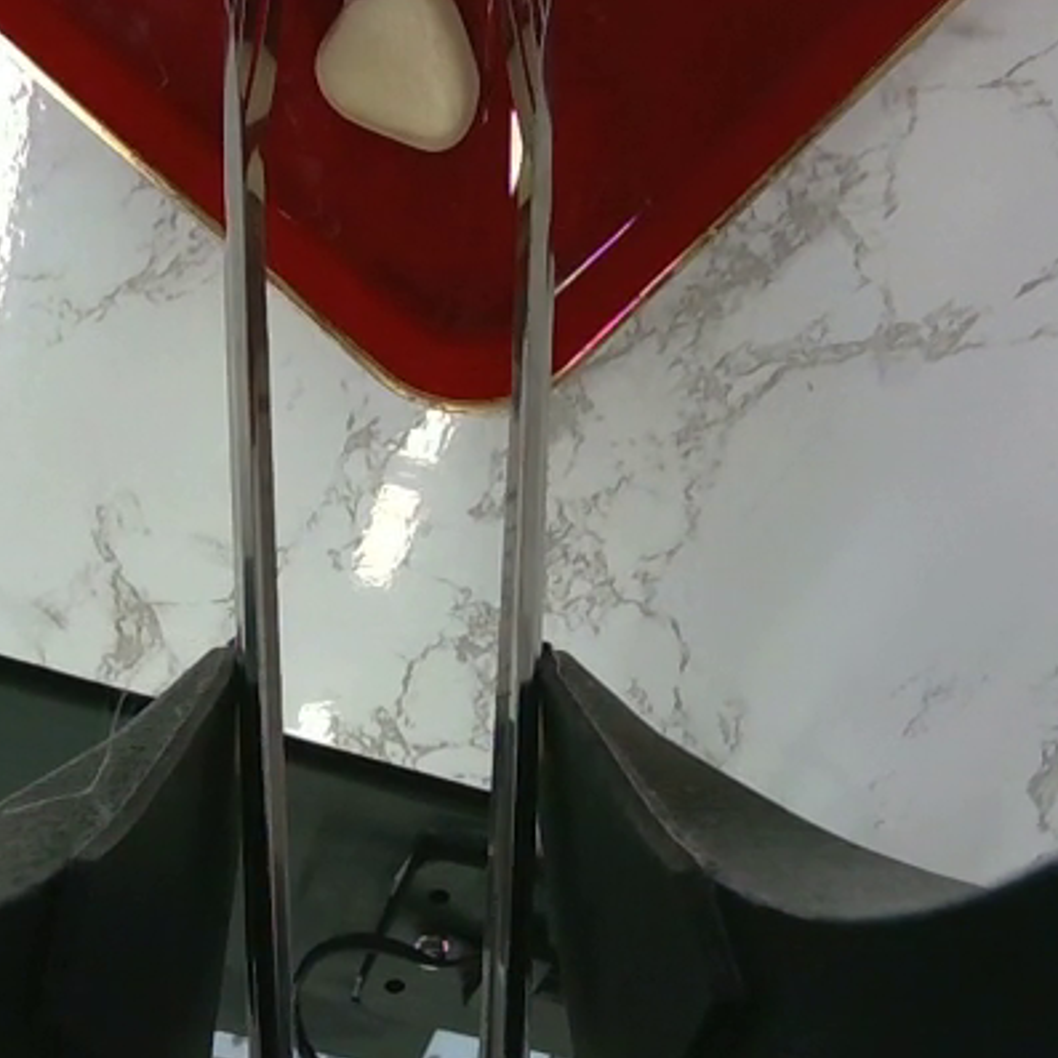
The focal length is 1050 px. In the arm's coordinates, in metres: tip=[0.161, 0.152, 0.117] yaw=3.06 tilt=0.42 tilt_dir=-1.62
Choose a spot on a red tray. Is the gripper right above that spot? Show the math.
Red tray: at (720, 11)
Spot straight below the gripper: (396, 417)
Error right in the image: about 0.065 m
Error up in the image: about 0.087 m
Image right, in the arm's axes = (cos(yaw), sin(yaw)) = (cos(3.06), sin(3.06)) = (-0.997, 0.082)
Image up, in the arm's axes = (-sin(yaw), cos(yaw)) = (-0.082, -0.997)
Move = error right * image right + error up * image up = 0.065 * (-0.997, 0.082) + 0.087 * (-0.082, -0.997) = (-0.072, -0.081) m
New position = tip + move = (0.161, 0.152) + (-0.072, -0.081) = (0.089, 0.071) m
Length of the move = sqrt((-0.072)^2 + (-0.081)^2) = 0.108 m
Lined up (within 0.02 m)? 0.108 >= 0.02, so no
